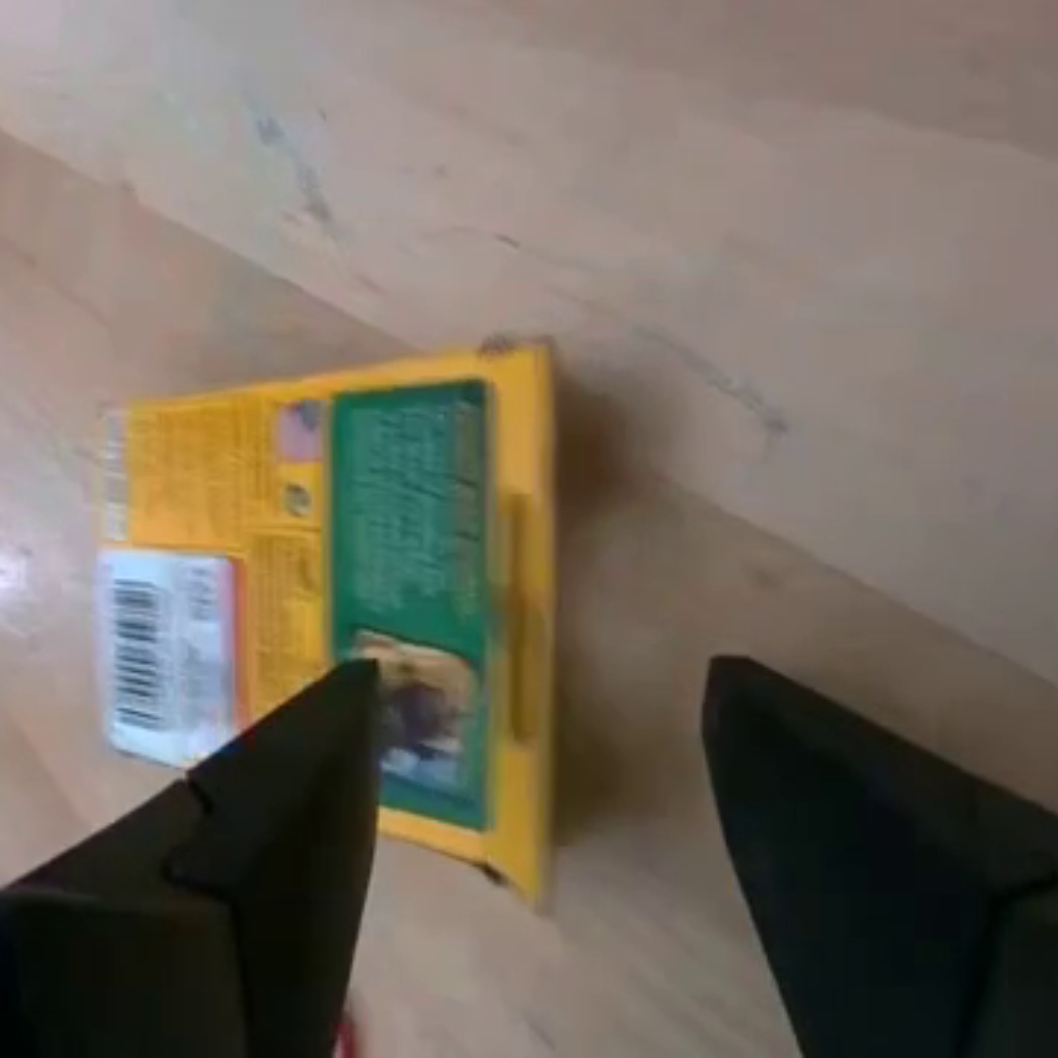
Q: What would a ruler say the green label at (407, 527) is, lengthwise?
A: ~58 millimetres
